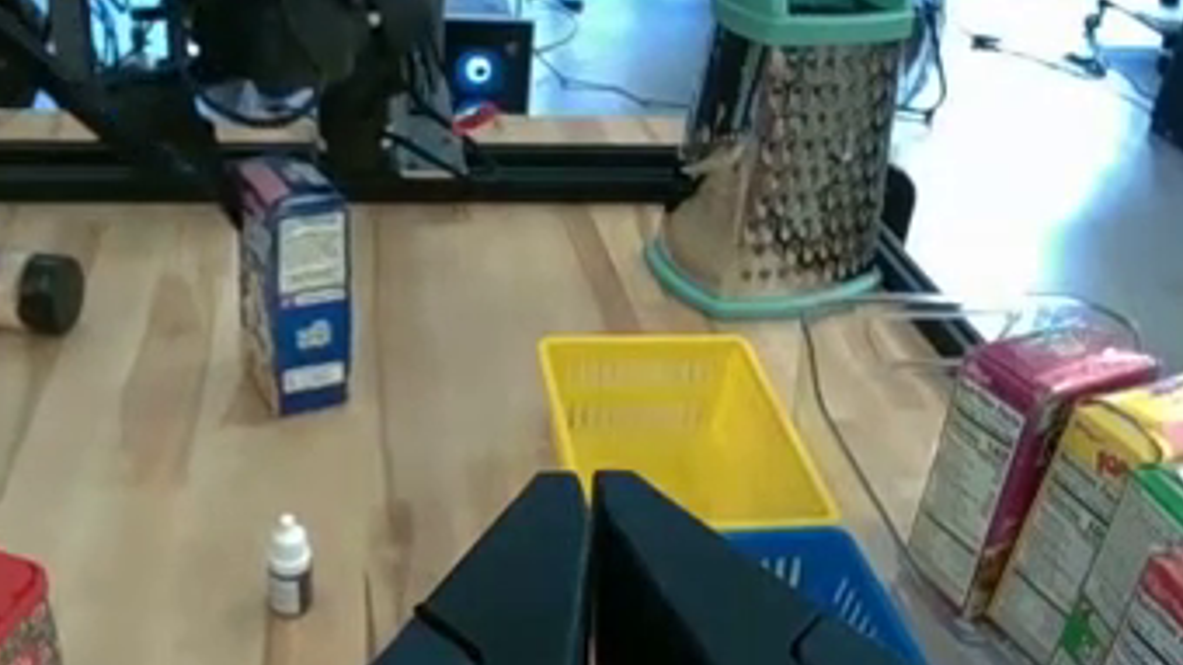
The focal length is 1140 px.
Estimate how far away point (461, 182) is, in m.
0.851
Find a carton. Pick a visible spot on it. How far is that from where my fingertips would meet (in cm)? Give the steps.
Where the fingertips would meet: at (611, 537), depth ~ 10.9 cm
Carton: at (297, 287), depth ~ 58.2 cm
Ahead = object depth - fingertip depth = 58.2 - 10.9 = 47.3 cm
Right of the fingertips ~ -11.5 cm
Down from the fingertips ~ -4.8 cm
Distance = sqrt(ahead**2 + right**2 + down**2) = sqrt(47.3**2 + (-11.5)**2 + (-4.8)**2) = 48.9 cm
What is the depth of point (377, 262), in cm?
77.1
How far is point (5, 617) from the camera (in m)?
0.378
